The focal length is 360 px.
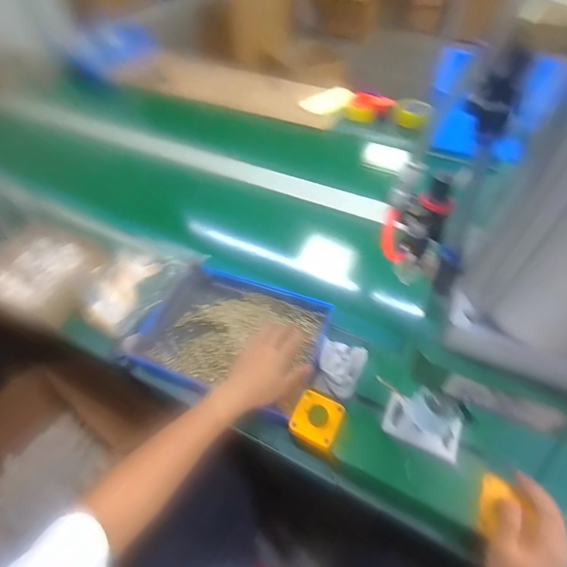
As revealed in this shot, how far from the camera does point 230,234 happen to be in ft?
4.716

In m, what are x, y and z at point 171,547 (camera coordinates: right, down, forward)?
(-0.226, 0.531, 0.721)

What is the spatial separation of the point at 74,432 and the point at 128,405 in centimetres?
18.9

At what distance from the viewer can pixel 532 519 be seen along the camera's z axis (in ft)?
1.398

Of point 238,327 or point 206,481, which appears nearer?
point 238,327

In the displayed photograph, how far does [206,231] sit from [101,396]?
2.347 ft

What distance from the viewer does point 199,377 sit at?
0.629 metres

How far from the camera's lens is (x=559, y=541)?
1.362 ft

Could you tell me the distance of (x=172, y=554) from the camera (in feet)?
2.350

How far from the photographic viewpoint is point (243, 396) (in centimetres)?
52.5

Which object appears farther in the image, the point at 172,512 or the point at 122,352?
the point at 172,512

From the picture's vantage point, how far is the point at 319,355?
0.627 meters

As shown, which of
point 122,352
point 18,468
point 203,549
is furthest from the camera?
point 18,468

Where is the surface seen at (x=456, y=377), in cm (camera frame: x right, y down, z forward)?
(13.0, 7.1, 27.1)

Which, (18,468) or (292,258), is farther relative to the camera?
(292,258)

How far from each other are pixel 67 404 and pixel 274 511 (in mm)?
892

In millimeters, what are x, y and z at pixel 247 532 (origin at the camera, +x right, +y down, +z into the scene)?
(-74, 513, 737)

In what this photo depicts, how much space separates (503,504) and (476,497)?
0.029 metres

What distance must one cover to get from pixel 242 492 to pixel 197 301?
0.420 m

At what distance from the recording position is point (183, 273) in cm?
76.8

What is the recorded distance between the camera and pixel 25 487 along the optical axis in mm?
1171

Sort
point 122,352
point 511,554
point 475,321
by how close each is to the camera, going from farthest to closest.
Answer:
1. point 122,352
2. point 511,554
3. point 475,321

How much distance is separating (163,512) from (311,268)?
44.89 inches
